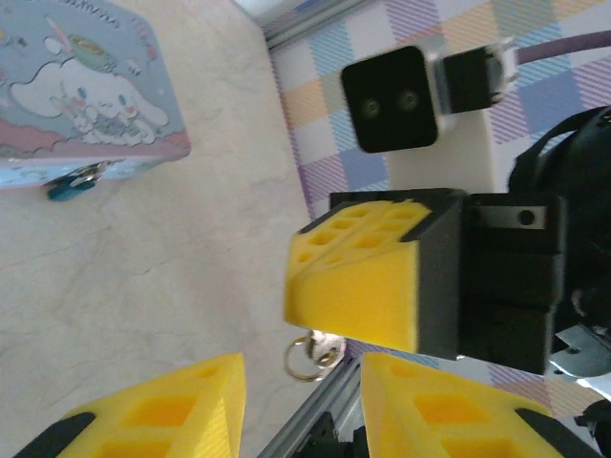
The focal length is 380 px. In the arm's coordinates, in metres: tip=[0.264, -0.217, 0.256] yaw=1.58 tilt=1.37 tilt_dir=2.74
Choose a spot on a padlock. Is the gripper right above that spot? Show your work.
Padlock: at (67, 189)
Where the gripper would land: left of the image
Error right in the image ~ 0.015 m
Error up in the image ~ 0.170 m
Image right, in the arm's axes = (cos(yaw), sin(yaw)) = (cos(1.58), sin(1.58)) = (-0.009, 1.000)
Image up, in the arm's axes = (-sin(yaw), cos(yaw)) = (-1.000, -0.009)
Move = error right * image right + error up * image up = 0.015 * (-0.009, 1.000) + 0.170 * (-1.000, -0.009) = (-0.170, 0.013) m
Target = tip + move = (0.264, -0.217) + (-0.170, 0.013) = (0.094, -0.204) m
Distance to move = sqrt((-0.170)**2 + 0.013**2) = 0.170 m
Lined up (within 0.02 m)? 0.170 >= 0.02, so no
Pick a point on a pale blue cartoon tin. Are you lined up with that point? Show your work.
Pale blue cartoon tin: at (87, 91)
Where the gripper would land: left of the image
Error right in the image ~ -0.025 m (as if seen from straight overhead; perspective puts the point's pixel right of the landing spot)
Error up in the image ~ 0.205 m
Image right, in the arm's axes = (cos(yaw), sin(yaw)) = (cos(1.58), sin(1.58)) = (-0.009, 1.000)
Image up, in the arm's axes = (-sin(yaw), cos(yaw)) = (-1.000, -0.009)
Move = error right * image right + error up * image up = -0.025 * (-0.009, 1.000) + 0.205 * (-1.000, -0.009) = (-0.205, -0.027) m
Target = tip + move = (0.264, -0.217) + (-0.205, -0.027) = (0.059, -0.244) m
Distance to move = sqrt((-0.205)**2 + (-0.027)**2) = 0.207 m
Lined up (within 0.02 m)? 0.207 >= 0.02, so no
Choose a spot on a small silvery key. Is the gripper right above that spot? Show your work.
Small silvery key: at (325, 344)
Where the gripper would land: left of the image
Error right in the image ~ 0.020 m
Error up in the image ~ 0.015 m
Image right, in the arm's axes = (cos(yaw), sin(yaw)) = (cos(1.58), sin(1.58)) = (-0.009, 1.000)
Image up, in the arm's axes = (-sin(yaw), cos(yaw)) = (-1.000, -0.009)
Move = error right * image right + error up * image up = 0.020 * (-0.009, 1.000) + 0.015 * (-1.000, -0.009) = (-0.015, 0.020) m
Target = tip + move = (0.264, -0.217) + (-0.015, 0.020) = (0.249, -0.197) m
Distance to move = sqrt((-0.015)**2 + 0.020**2) = 0.025 m
Lined up (within 0.02 m)? 0.025 >= 0.02, so no
